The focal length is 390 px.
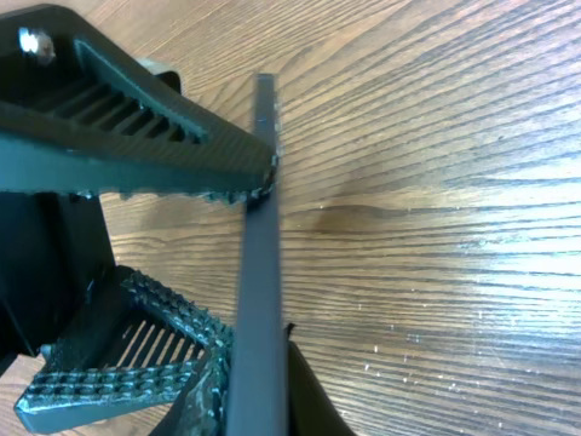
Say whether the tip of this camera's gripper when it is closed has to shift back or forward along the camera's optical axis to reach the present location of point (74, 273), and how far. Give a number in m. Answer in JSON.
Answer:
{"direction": "forward", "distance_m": 0.047}

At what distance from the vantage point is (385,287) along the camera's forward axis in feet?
0.693

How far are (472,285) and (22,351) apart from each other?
18.7 centimetres

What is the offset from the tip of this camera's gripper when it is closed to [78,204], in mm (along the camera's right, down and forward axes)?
(-69, -39, 41)

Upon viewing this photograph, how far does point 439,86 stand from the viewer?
0.720 feet

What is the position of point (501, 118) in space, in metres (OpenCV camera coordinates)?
(0.102, -0.048, 0.197)

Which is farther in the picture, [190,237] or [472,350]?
[190,237]

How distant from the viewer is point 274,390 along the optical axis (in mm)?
64

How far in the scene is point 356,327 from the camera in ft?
0.708

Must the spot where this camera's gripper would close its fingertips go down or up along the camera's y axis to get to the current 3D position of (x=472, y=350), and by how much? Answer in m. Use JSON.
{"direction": "down", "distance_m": 0.025}

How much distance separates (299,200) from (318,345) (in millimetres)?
91

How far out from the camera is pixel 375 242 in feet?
0.723

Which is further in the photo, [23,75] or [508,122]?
[508,122]

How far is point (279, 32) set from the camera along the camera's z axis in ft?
1.017

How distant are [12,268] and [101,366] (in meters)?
0.047

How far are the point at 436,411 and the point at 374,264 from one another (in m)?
0.075

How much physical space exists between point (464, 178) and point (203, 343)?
14.6 cm

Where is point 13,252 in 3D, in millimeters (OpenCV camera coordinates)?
(-84, 11, 113)

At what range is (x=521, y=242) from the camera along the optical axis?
0.180m

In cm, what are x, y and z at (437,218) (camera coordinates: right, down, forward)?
(7.4, 0.0, 20.4)

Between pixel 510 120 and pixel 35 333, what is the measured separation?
0.222 meters

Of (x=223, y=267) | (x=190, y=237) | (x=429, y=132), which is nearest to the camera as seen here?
(x=429, y=132)

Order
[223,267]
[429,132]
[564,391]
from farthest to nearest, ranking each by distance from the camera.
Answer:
[223,267], [429,132], [564,391]

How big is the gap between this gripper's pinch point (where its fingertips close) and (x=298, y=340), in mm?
146

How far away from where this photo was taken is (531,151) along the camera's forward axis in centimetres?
18.5

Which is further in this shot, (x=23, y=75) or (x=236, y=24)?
(x=236, y=24)

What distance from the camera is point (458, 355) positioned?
0.184m
